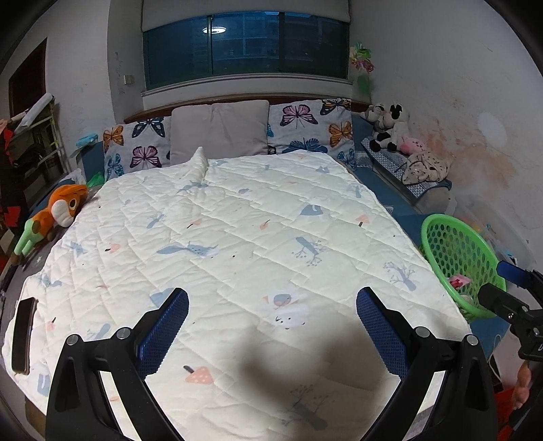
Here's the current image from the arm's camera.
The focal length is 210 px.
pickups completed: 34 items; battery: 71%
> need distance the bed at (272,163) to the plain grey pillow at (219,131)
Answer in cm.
around 67.0 centimeters
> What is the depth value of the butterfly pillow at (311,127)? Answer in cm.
around 107.9 centimeters
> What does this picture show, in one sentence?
It shows a bedroom with a large bed under a pale patterned cover, pillows at its head beneath a dark window, soft toys to the sides, and black gripper fingers in the foreground.
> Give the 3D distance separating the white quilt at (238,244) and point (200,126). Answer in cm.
around 99.2 centimeters
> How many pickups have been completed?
34 items have been picked up.
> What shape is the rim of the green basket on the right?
The rim of the green basket is round.
